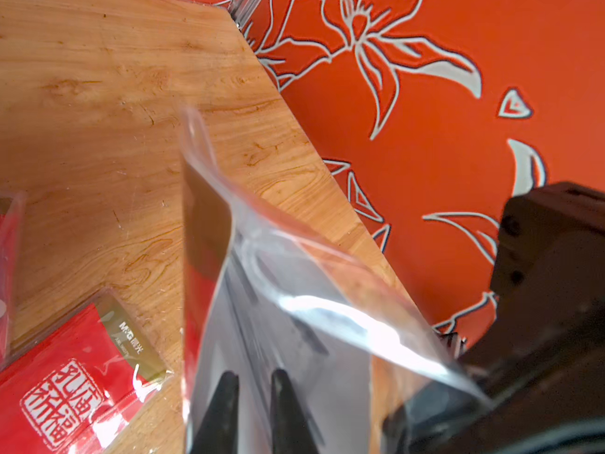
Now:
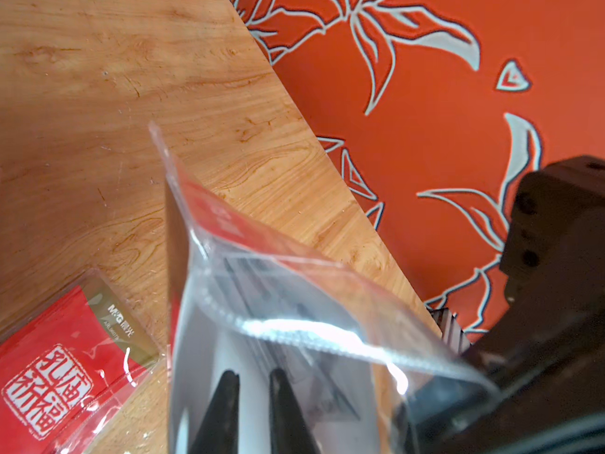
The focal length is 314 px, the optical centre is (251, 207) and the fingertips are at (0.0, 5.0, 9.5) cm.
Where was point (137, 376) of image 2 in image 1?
[145, 392]
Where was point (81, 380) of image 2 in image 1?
[92, 394]
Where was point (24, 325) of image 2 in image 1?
[42, 340]
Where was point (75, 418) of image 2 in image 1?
[85, 431]
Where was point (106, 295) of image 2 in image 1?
[117, 313]
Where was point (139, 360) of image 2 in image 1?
[147, 376]
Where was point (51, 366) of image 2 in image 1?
[65, 380]
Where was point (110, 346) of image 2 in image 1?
[120, 363]
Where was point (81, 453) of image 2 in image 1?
out of view
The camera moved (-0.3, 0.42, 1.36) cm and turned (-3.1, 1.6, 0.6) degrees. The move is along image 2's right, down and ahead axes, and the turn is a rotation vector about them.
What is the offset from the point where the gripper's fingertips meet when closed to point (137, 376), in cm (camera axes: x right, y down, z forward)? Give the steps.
In image 1: (145, 392)
Lens distortion: small
Corrected for the turn = (145, 392) rotated by (3.1, -1.6, -0.6) degrees = (140, 373)
Disparity in x = 140 - 137 = 3 px, too small to triangulate
Estimated depth ≈ 22.1 cm
Right of the camera ≈ -8.1 cm
Down from the camera ≈ 11.2 cm
Offset = (right, down, depth) - fingertips = (-8.1, 11.2, 22.1) - (0.0, 5.0, 9.5) = (-8.1, 6.2, 12.6) cm
Would closing now pinch that exact spot? no
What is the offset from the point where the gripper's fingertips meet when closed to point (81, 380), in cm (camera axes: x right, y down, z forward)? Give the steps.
In image 1: (92, 394)
Lens distortion: small
Corrected for the turn = (92, 394) rotated by (3.1, -1.6, -0.6) degrees = (88, 376)
Disparity in x = 88 - 81 = 7 px, too small to triangulate
Estimated depth ≈ 19.7 cm
Right of the camera ≈ -10.7 cm
Down from the camera ≈ 10.2 cm
Offset = (right, down, depth) - fingertips = (-10.7, 10.2, 19.7) - (0.0, 5.0, 9.5) = (-10.7, 5.2, 10.2) cm
Would closing now pinch that exact spot? no
